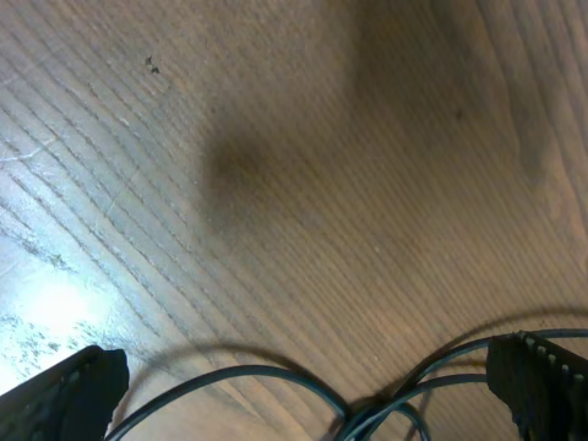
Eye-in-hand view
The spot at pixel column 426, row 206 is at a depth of 18.6 cm.
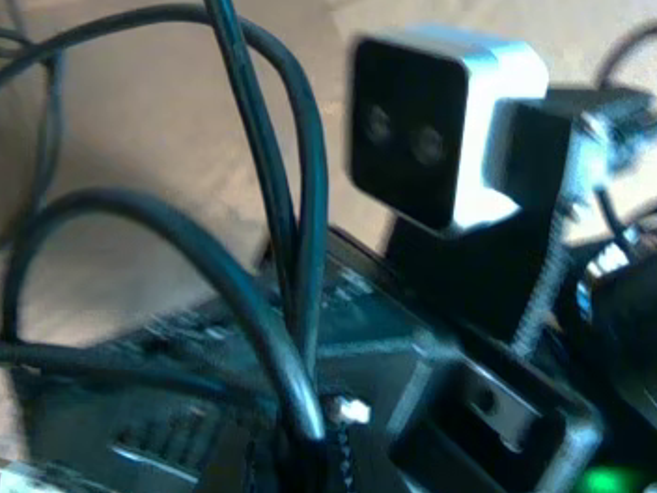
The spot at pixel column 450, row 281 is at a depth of 16.2 cm.
